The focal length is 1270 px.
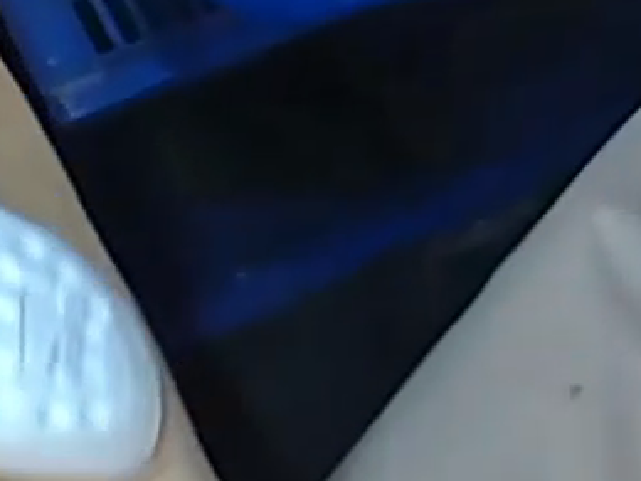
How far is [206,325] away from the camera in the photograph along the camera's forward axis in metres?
1.188

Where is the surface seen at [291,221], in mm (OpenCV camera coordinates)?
(-28, -17, 1172)

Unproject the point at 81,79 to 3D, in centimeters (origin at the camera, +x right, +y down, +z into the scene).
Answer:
(-14.7, -9.9, 77.0)

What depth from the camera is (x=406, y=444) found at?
0.539 meters

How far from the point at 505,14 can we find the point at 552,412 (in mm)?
617

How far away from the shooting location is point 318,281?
121.2 cm

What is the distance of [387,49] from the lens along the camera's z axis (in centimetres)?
108.3

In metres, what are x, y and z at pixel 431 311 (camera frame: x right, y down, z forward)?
(0.104, 0.069, 1.243)

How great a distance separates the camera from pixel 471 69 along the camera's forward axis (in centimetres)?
111.8

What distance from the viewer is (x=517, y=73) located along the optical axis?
1132 mm

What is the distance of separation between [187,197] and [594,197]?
60.0 cm

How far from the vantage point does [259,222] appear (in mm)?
1162

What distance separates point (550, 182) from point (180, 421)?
2.677 ft

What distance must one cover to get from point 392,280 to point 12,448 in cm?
85.5

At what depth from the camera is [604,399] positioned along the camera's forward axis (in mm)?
520

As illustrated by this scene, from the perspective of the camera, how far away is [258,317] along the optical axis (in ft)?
3.951

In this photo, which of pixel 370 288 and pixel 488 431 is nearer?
pixel 488 431

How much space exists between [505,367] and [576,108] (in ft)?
2.202

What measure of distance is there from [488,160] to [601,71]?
0.402 feet
